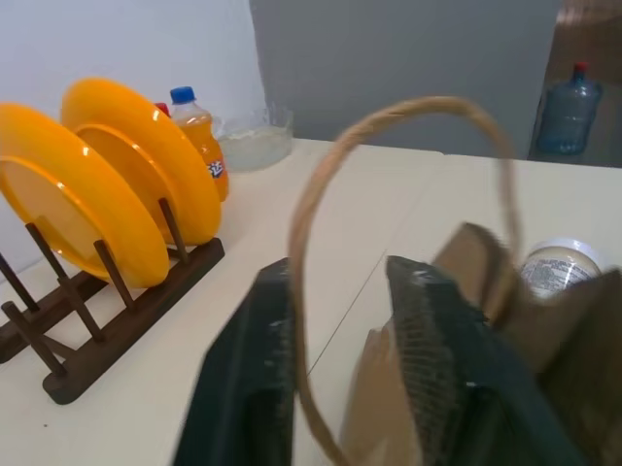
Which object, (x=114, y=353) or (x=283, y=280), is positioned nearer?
(x=283, y=280)

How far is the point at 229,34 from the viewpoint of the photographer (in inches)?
26.91

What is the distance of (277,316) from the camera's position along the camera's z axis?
0.236ft

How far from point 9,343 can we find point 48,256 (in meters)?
0.081

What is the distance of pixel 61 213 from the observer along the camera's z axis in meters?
0.298

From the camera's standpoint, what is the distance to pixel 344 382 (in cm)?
28.0

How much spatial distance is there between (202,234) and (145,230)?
0.303 feet

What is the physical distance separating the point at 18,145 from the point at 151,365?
0.191 meters

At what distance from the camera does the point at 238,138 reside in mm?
587

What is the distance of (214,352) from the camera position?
0.067 m

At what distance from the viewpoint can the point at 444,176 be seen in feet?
1.733

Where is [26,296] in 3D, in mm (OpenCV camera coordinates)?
(-264, 58, 352)

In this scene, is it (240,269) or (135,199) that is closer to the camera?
(135,199)

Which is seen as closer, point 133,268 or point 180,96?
point 133,268

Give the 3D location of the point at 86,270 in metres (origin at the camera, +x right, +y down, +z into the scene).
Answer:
(-0.213, 0.034, 0.360)

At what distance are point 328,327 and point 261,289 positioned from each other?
0.257 meters

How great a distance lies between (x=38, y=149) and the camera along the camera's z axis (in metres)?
0.257

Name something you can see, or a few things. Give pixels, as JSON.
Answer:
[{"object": "twisted-paper loop handle", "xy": [389, 126]}]
